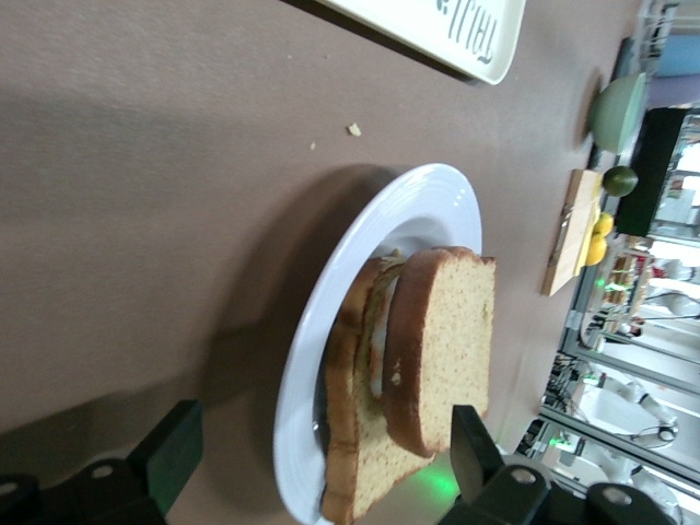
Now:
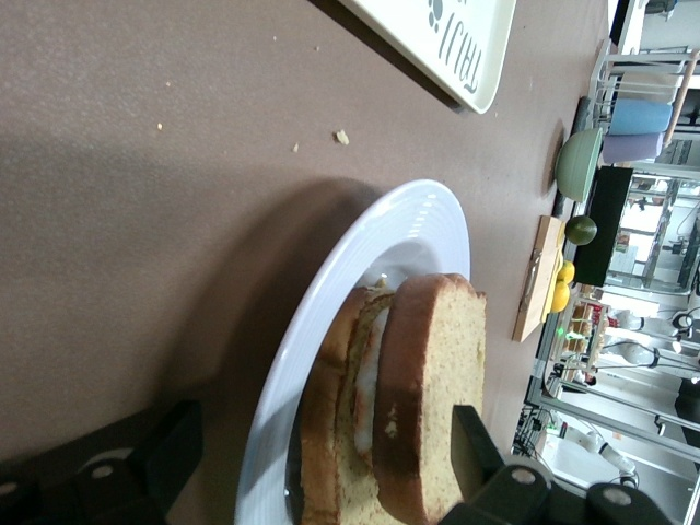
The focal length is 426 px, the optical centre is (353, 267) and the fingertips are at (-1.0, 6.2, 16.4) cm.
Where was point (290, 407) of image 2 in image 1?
[314, 360]
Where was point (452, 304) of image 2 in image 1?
[453, 274]
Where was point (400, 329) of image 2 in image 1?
[405, 298]
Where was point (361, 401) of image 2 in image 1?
[376, 356]
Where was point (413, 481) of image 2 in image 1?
[414, 419]
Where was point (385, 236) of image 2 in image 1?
[393, 218]
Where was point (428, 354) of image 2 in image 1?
[427, 319]
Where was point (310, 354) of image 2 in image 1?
[329, 318]
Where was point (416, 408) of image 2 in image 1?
[416, 362]
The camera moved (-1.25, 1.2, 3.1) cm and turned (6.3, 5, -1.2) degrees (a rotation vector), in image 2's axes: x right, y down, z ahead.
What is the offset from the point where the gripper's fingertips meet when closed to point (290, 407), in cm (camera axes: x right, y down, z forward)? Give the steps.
Match in image 1: (314, 360)
Lens distortion: small
Without the rotation = (314, 360) rotated by (-6.3, -5, 1.2) degrees = (272, 411)
Parallax in x = 272 - 290 = -18 px
Pixels from centre = 272 - 353 = -81 px
Depth = (focal length * move right - pixels from centre * move ahead) / parallax = (426 * (-1.25) - (-81) * 3.1) / (-18) = (-532.5 - (-251.1)) / (-18) = -281.4 / (-18) = 15.6 cm
Right of the camera = (x - centre x) * depth / focal length = (290 - 353) * 15.6 / 426 = -2.3 cm
Down from the camera = (y - centre y) * depth / focal length = (407 - 267) * 15.6 / 426 = 5.1 cm
Offset = (right, down, depth) - fingertips = (-2.3, 5.1, 15.6) - (-1.0, 6.2, 16.4) = (-1.3, -1.1, -0.8) cm
Between the fingers? maybe
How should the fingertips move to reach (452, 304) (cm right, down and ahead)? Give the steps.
Match in image 1: (453, 274)
Lens distortion: small
Without the rotation = (453, 274) rotated by (-6.3, -5, 1.2) degrees = (414, 322)
Parallax in x = 414 - 452 = -38 px
Pixels from centre = 414 - 353 = 61 px
Depth = (focal length * move right - pixels from centre * move ahead) / parallax = (426 * (-1.25) - 61 * 3.1) / (-38) = (-532.5 - 189.1) / (-38) = -721.6 / (-38) = 19.0 cm
Right of the camera = (x - centre x) * depth / focal length = (452 - 353) * 19.0 / 426 = 4.4 cm
Down from the camera = (y - centre y) * depth / focal length = (304 - 267) * 19.0 / 426 = 1.7 cm
Offset = (right, down, depth) - fingertips = (4.4, 1.7, 19.0) - (-1.0, 6.2, 16.4) = (5.4, -4.5, 2.6) cm
Between the fingers? no
